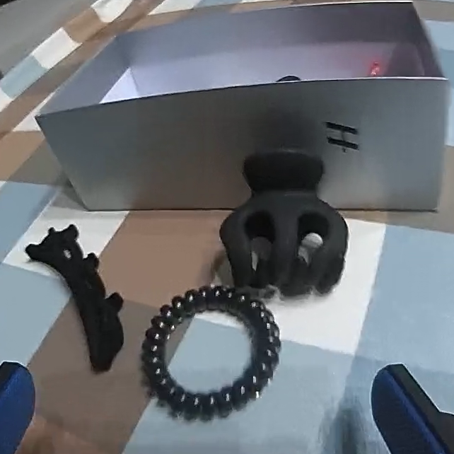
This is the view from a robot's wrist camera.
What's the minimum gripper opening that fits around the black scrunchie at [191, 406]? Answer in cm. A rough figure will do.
Best guess: 5cm.
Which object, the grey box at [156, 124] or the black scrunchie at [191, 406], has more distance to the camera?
The farther one is the grey box.
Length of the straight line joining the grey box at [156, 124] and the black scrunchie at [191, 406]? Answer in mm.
112mm
